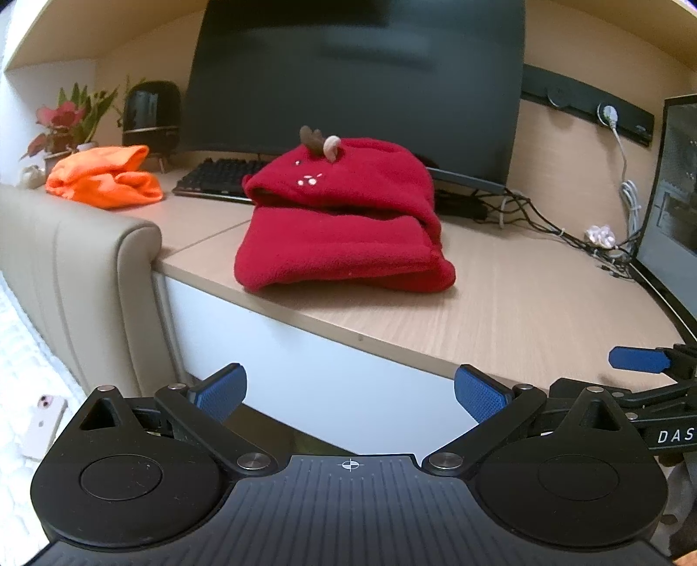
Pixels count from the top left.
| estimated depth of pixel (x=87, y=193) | 429 mm |
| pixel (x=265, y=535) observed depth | 39 mm |
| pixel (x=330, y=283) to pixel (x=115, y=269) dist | 235 mm |
